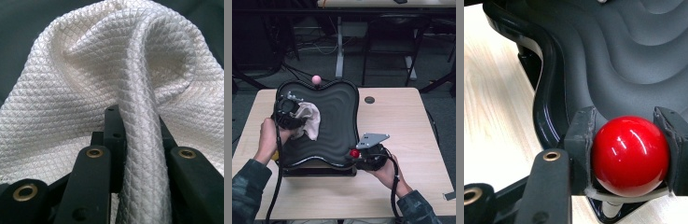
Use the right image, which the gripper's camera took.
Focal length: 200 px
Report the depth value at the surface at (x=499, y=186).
8.6 inches.
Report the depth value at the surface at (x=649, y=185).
2.9 inches.
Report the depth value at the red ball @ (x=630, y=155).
3.0 inches.
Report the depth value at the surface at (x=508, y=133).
9.9 inches.
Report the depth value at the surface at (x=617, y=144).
3.1 inches.
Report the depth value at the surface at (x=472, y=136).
10.0 inches.
